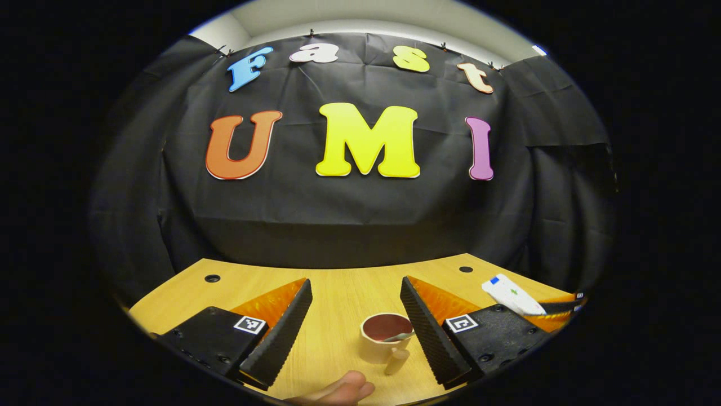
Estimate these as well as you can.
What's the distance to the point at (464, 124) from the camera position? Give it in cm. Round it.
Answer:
57
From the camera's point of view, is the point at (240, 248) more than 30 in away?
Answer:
No
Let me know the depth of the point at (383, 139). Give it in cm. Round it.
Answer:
55
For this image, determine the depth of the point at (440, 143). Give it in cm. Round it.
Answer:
57
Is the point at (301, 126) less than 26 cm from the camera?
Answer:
No
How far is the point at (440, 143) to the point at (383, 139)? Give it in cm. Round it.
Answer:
22
